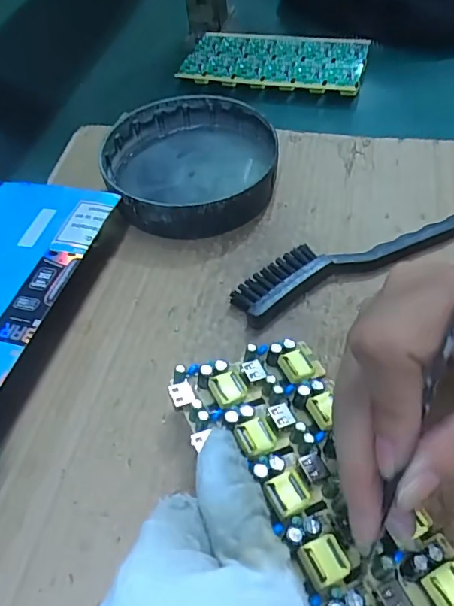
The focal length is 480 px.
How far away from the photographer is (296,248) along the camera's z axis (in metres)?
0.326

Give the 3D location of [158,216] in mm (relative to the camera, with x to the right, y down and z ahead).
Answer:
(-48, -60, 332)

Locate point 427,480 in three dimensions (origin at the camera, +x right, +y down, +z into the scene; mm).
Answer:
(70, 63, 169)

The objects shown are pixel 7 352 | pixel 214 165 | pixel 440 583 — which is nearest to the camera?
pixel 440 583

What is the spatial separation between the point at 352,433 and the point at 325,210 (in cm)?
21.7

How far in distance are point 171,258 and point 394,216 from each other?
0.164 m

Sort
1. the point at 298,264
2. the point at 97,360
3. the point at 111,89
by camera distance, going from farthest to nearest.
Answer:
the point at 111,89 → the point at 298,264 → the point at 97,360

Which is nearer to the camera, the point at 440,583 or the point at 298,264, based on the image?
the point at 440,583

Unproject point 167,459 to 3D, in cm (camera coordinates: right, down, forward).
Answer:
(-3.1, 8.2, 25.1)

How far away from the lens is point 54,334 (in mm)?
301

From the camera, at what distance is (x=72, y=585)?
218mm

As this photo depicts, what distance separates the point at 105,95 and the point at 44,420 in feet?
1.274

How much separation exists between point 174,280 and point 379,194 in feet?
0.554

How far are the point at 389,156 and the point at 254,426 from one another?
26.1 centimetres

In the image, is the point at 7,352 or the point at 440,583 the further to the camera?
the point at 7,352

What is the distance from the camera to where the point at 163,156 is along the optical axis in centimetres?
39.8

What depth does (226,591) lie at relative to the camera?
0.152 m

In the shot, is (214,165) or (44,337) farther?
(214,165)

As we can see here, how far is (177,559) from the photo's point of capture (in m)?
0.161

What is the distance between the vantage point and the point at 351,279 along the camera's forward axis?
1.036ft

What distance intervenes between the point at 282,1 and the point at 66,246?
448 mm

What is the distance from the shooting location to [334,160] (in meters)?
0.392

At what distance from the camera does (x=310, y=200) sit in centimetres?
36.5
